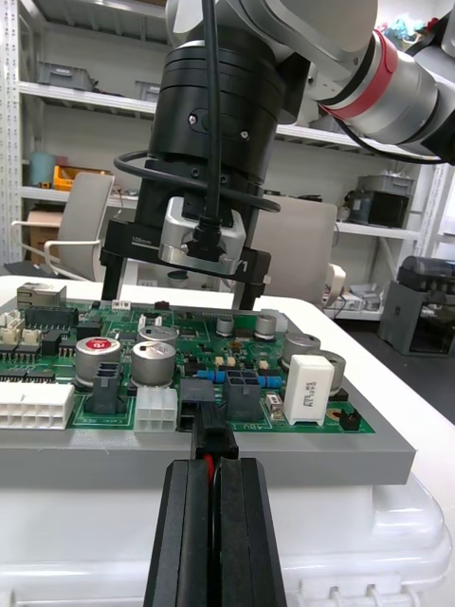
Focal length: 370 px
* **the harness plug at (212,434)-the socket at (196,394) closer to camera:** the harness plug
* **farther of point (248,368) and point (430,308):** point (430,308)
* **camera proximity point (235,275) vs point (412,345):** point (235,275)
* **spatial distance the socket at (196,394) to the harness plug at (212,434):** 25 mm
